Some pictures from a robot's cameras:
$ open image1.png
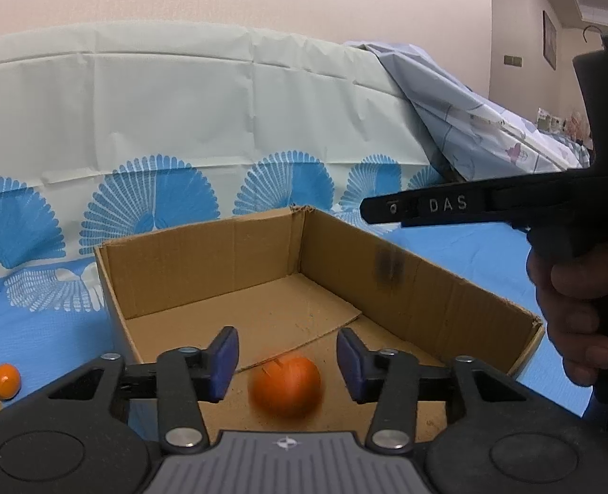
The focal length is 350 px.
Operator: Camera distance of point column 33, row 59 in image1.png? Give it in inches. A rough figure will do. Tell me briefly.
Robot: Estimated at 15 inches.
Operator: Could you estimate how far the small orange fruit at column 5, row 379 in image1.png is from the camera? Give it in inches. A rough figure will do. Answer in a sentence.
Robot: I'd say 10 inches.
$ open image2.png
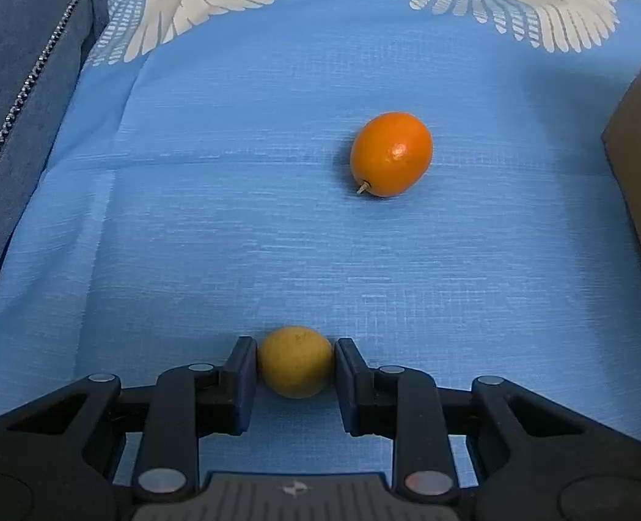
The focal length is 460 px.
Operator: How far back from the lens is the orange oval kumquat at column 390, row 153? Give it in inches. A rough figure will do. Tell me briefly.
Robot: About 8 inches from the camera.
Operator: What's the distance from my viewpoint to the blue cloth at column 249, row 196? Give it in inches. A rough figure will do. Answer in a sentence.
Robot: It's roughly 9 inches from the lens.
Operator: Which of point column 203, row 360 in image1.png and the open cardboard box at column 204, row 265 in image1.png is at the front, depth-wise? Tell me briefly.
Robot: Point column 203, row 360 in image1.png.
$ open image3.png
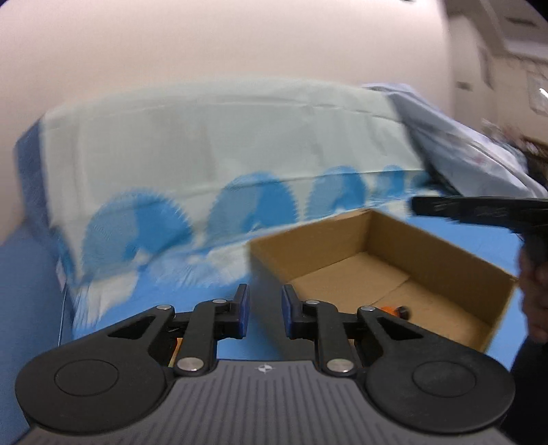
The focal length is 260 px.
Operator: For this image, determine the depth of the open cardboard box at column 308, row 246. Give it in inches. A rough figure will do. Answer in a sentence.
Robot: It's about 18 inches away.
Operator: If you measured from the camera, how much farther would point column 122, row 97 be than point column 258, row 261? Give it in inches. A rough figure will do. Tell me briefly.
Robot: By about 4 inches.
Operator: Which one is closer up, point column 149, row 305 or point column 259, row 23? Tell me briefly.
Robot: Point column 149, row 305, by the look of it.
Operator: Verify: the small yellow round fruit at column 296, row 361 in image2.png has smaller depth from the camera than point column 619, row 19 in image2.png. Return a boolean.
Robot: true
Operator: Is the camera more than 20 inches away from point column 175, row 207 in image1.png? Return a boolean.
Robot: true
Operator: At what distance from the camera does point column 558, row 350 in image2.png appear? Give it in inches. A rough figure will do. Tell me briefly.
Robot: About 7 inches from the camera.
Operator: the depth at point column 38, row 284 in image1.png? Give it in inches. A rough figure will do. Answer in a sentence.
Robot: I'd estimate 18 inches.
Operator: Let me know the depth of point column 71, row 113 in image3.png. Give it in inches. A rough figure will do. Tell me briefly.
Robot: Roughly 16 inches.
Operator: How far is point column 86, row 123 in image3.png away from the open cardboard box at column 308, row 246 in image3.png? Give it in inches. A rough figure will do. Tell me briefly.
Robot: 22 inches or so.
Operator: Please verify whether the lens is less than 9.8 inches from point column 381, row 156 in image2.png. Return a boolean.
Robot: true
